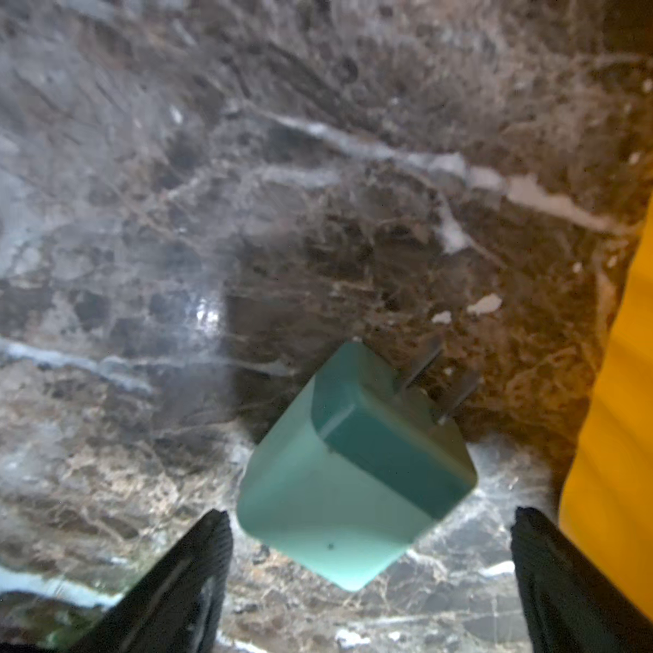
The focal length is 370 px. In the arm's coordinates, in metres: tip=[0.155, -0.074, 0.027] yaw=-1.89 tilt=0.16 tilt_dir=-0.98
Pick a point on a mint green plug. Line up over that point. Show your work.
Mint green plug: at (362, 470)
Spot straight below the gripper: (368, 526)
Error right in the image ~ -0.002 m
Error up in the image ~ 0.026 m
Image right, in the arm's axes = (cos(yaw), sin(yaw)) = (cos(-1.89), sin(-1.89)) = (-0.314, -0.949)
Image up, in the arm's axes = (-sin(yaw), cos(yaw)) = (0.949, -0.314)
Move = error right * image right + error up * image up = -0.002 * (-0.314, -0.949) + 0.026 * (0.949, -0.314) = (0.025, -0.006) m
Target = tip + move = (0.155, -0.074) + (0.025, -0.006) = (0.180, -0.080) m
Distance to move = sqrt(0.025**2 + (-0.006)**2) = 0.026 m
Already lined up (within 0.02 m)? 0.026 >= 0.02, so no
